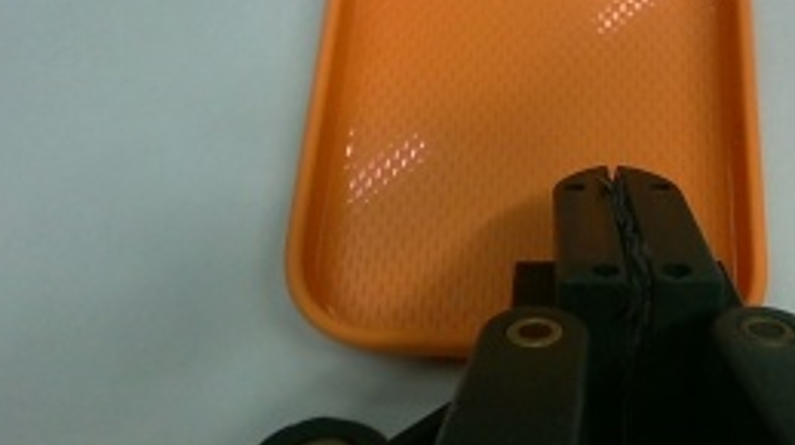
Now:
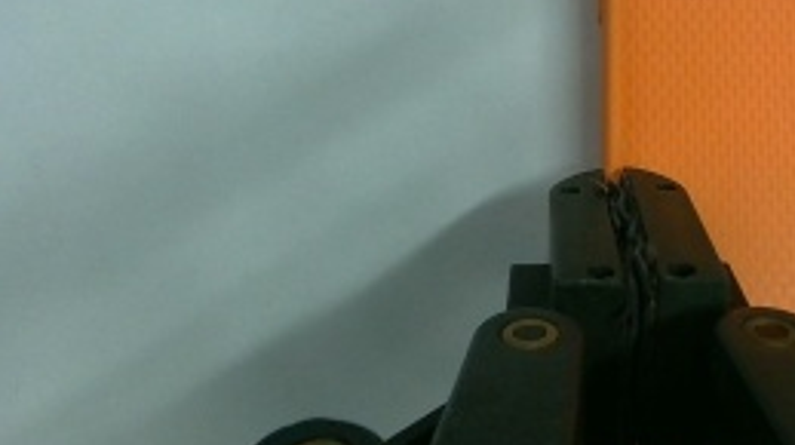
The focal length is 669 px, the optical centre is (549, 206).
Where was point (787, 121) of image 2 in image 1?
[508, 27]
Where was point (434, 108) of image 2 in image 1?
[187, 24]
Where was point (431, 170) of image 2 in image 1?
[176, 76]
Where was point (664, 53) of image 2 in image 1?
out of view
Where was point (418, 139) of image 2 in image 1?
[169, 50]
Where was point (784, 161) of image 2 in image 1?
[503, 60]
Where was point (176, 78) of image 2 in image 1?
out of view
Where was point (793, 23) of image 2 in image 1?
out of view
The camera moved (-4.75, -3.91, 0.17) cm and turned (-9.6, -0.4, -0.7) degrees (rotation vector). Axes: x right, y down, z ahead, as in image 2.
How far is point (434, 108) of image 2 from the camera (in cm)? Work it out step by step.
In image 1: (187, 24)
Lens distortion: small
Corrected for the turn = (187, 24) rotated by (9.6, 0.4, 0.7) degrees = (173, -107)
Parallax in x = 173 - 434 = -261 px
Pixels from centre = 173 - 549 = -376 px
Depth = (focal length · move right - pixels from centre · move ahead) / parallax = (669 · (-4.75) - (-376) · 0.17) / (-261) = (-3177.75 - (-63.92)) / (-261) = -3113.83 / (-261) = 11.9 cm
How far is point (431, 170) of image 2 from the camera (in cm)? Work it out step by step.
In image 1: (176, 76)
Lens distortion: small
Corrected for the turn = (176, 76) rotated by (9.6, 0.4, 0.7) degrees = (166, -49)
Parallax in x = 166 - 431 = -265 px
Pixels from centre = 166 - 549 = -383 px
Depth = (focal length · move right - pixels from centre · move ahead) / parallax = (669 · (-4.75) - (-383) · 0.17) / (-265) = (-3177.75 - (-65.11)) / (-265) = -3112.64 / (-265) = 11.7 cm
